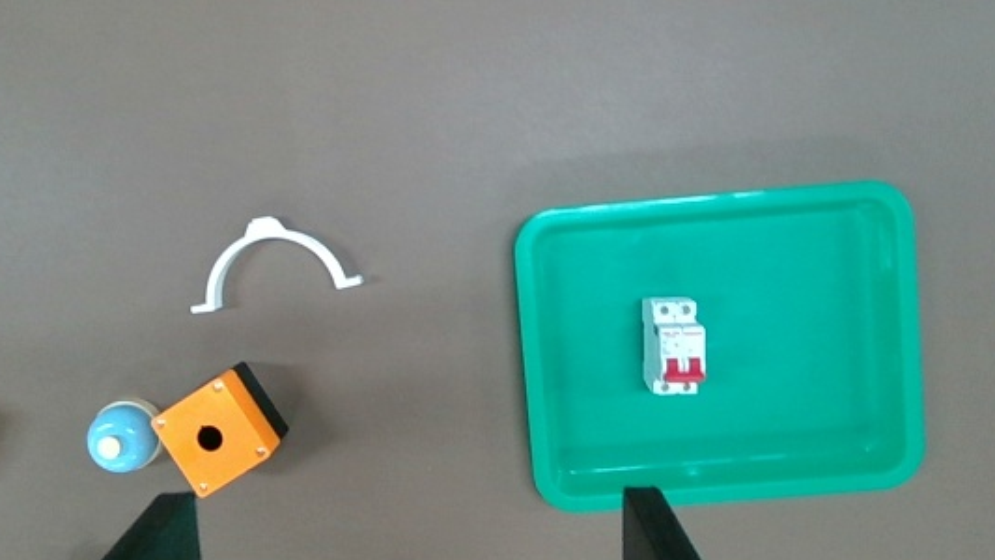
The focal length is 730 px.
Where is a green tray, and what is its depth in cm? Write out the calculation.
Location: (714, 206)
Edge pixels: (523, 364), (919, 331)
Apparent span = √((919 - 523)² + (364 - 331)²) = 397 px
Actual span ≈ 33.7 cm
Depth = focal length × actual span / apparent span = 730 × 33.7 / 397 = 62.0 cm
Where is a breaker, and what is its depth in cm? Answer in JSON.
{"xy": [674, 346], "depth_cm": 57.3}
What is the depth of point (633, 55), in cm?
62.1
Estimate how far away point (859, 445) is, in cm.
63.3
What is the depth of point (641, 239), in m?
0.629
